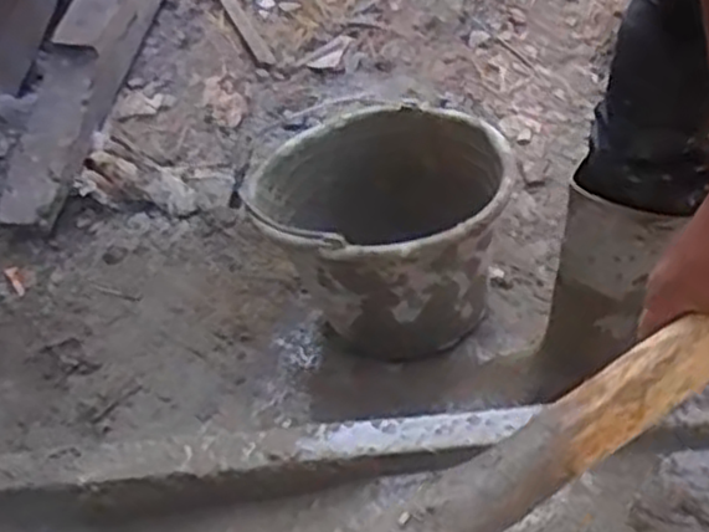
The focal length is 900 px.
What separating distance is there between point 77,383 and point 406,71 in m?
0.764

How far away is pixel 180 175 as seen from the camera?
1339 millimetres

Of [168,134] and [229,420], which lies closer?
[229,420]

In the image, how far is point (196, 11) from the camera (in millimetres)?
1678

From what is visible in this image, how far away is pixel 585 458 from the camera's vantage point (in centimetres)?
45.5

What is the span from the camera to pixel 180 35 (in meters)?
1.625

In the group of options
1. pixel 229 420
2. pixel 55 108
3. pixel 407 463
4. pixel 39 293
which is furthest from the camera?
pixel 55 108

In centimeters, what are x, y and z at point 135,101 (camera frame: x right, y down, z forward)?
(-36.1, -27.2, 149.3)

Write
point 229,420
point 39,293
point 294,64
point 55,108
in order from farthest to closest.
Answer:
point 294,64 → point 55,108 → point 39,293 → point 229,420

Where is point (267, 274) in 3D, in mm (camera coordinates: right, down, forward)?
(-117, 11, 1212)

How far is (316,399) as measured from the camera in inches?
40.90

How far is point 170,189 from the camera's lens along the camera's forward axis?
131.3 cm

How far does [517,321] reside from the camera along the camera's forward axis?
111.4 cm

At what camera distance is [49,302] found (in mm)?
1219

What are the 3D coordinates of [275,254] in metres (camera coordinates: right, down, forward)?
(-0.109, -0.016, 1.231)

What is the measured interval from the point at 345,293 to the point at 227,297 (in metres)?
0.242

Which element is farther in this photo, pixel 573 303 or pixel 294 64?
pixel 294 64

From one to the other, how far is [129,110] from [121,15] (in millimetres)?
149

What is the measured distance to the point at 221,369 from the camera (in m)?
1.100

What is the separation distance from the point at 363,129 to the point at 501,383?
1.225 ft

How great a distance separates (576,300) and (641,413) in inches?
18.39

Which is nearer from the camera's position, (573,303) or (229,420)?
(573,303)

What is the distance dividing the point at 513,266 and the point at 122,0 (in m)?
0.769
